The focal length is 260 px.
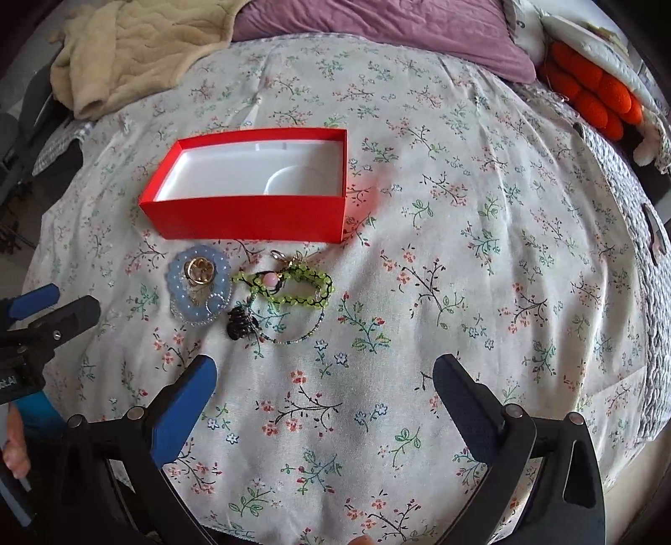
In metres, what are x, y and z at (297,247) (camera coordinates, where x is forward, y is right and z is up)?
(0.220, -0.027, 0.031)

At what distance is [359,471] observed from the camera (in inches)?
5.71

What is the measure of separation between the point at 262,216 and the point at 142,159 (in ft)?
0.904

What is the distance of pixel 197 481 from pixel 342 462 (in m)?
0.117

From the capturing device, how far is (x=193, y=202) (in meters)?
0.175

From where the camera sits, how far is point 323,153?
21.4 cm

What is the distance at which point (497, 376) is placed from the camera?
0.546 feet

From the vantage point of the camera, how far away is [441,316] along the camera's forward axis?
0.191 metres

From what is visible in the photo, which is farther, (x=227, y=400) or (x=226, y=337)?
(x=226, y=337)

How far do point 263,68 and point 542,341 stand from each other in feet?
1.774

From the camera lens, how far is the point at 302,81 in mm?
313

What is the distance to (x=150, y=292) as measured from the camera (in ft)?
0.661

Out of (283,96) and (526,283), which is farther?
(283,96)

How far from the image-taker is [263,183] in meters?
0.205

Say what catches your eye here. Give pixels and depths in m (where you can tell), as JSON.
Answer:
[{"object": "orange plush", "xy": [596, 97]}, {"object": "small metal clasp", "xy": [279, 255], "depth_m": 0.216}, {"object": "thin dark bead strand", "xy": [304, 338]}, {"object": "pale blue bead bracelet", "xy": [198, 285]}, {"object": "green bead bracelet", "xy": [293, 285]}, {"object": "pink bead", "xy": [270, 278], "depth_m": 0.205}]

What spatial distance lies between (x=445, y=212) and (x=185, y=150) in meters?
0.278

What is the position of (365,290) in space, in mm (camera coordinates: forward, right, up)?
(202, 29, -6)

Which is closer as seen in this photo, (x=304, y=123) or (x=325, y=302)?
(x=325, y=302)
